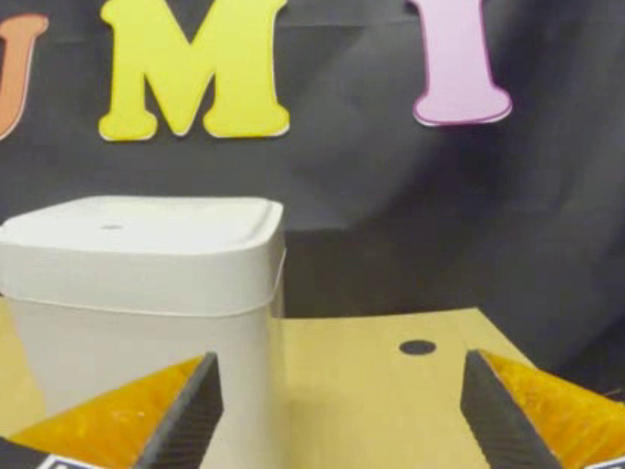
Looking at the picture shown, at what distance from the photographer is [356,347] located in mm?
749

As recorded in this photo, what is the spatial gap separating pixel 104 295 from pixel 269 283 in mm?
105

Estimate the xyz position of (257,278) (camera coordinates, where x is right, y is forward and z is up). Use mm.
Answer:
(-33, 298, -31)

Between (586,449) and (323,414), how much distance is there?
0.517 metres

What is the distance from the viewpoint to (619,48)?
685 mm

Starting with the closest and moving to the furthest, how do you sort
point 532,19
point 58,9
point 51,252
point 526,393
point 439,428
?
1. point 526,393
2. point 51,252
3. point 439,428
4. point 532,19
5. point 58,9

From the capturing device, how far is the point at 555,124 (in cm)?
74.7

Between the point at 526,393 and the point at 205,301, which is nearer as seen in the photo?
the point at 526,393

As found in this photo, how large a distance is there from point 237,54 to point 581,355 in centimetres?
91.0

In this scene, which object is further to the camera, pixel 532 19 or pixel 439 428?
pixel 532 19

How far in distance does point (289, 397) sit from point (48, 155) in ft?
2.167

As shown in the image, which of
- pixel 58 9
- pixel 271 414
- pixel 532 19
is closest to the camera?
pixel 271 414

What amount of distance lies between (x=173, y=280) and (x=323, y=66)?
62.1 centimetres

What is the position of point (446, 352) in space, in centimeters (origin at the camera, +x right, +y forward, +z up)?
(19.7, 70.6, -20.8)

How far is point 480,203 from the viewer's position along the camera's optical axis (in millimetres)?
795

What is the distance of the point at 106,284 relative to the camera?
0.285 meters

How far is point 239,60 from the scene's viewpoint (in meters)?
0.788

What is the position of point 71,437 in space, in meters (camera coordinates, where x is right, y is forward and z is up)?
(-0.059, 0.100, -0.059)

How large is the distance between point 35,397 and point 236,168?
0.536 m

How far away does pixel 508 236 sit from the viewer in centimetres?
80.5

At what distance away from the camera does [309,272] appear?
85.6cm

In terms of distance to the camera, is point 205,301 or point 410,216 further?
point 410,216

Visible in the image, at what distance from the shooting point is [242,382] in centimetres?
31.3
